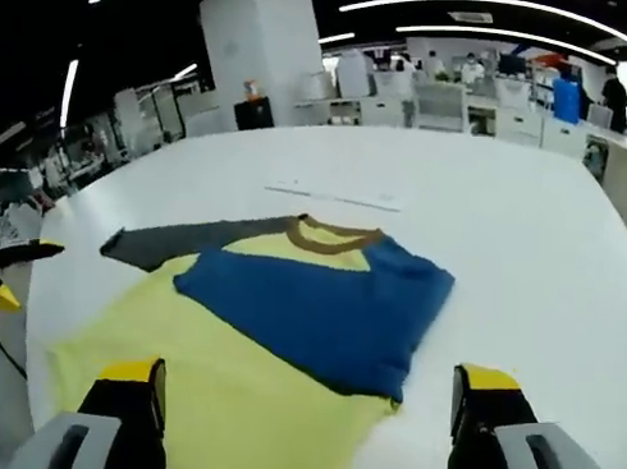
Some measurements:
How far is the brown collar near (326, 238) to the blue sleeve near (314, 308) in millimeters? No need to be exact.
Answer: 122 mm
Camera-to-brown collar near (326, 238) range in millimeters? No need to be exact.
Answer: 354 mm
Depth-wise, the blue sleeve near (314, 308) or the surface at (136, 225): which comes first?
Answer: the blue sleeve near (314, 308)
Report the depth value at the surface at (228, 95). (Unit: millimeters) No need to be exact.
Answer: 2916 mm
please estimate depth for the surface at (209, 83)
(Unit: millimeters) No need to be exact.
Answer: 2979 mm
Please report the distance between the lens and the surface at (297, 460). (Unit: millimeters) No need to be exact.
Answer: 134 mm
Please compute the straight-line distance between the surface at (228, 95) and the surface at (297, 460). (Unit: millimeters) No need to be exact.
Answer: 3512 mm
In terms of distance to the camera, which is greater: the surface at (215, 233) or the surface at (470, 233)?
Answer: the surface at (215, 233)
